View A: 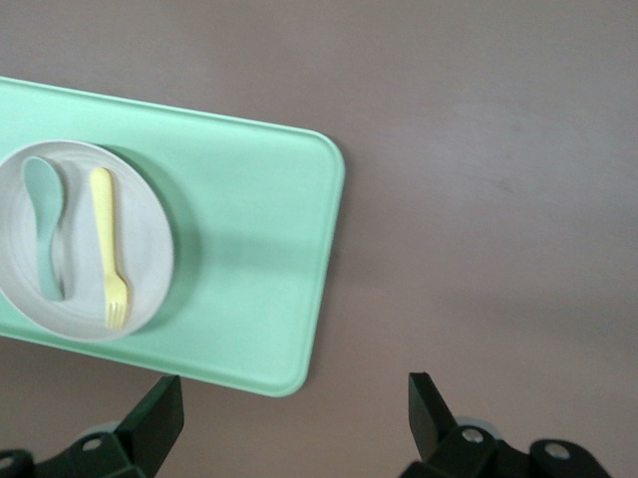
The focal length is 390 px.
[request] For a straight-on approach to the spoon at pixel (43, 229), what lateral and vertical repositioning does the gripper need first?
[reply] left by 254 millimeters and up by 46 millimeters
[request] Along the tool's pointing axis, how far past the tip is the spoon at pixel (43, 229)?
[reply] 212 millimeters
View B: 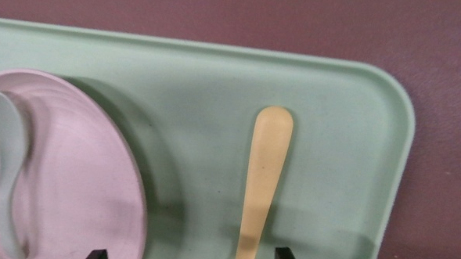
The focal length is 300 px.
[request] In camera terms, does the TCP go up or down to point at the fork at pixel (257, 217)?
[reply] up
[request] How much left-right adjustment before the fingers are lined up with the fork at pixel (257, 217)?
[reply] right by 39 millimeters
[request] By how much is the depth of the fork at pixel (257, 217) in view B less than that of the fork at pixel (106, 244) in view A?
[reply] 187 millimeters
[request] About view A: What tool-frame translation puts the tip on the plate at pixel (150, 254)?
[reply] left by 156 millimeters, up by 21 millimeters and forward by 221 millimeters
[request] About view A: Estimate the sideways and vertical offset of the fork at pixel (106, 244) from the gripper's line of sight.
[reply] left by 198 millimeters and up by 31 millimeters
